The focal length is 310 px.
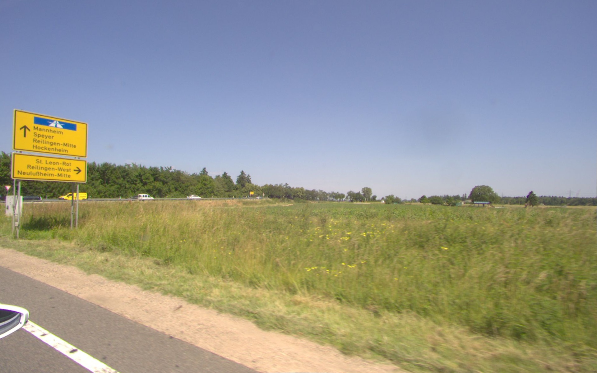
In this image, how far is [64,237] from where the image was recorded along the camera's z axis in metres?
10.6

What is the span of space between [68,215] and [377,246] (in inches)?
559

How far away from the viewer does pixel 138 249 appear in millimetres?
8391

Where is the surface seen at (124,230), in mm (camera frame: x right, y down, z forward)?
(-5459, 1164, 9566)

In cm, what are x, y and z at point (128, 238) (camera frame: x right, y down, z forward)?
(-494, 130, 887)

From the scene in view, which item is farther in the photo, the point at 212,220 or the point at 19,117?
the point at 19,117

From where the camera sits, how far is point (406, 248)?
684 cm

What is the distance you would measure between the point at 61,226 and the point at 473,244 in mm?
13189

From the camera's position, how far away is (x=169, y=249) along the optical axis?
25.6 ft

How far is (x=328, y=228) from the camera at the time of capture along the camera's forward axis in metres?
8.96

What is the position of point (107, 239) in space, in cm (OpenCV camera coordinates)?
(-575, 137, 916)

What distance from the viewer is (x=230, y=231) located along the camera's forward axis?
31.9ft

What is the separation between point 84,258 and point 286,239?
195 inches

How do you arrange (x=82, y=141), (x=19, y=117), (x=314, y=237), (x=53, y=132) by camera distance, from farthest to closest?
(x=82, y=141)
(x=53, y=132)
(x=19, y=117)
(x=314, y=237)

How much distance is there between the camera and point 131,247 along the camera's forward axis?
8381mm

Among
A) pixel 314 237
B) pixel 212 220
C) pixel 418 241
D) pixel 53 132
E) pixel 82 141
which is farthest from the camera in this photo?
pixel 82 141

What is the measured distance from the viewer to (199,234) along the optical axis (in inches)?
348

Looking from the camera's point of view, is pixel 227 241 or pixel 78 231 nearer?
pixel 227 241

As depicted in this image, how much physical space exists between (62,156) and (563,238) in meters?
16.0

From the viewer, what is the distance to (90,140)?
41.6ft

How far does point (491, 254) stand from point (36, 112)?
15088 mm

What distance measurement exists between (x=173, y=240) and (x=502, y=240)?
7.76 m
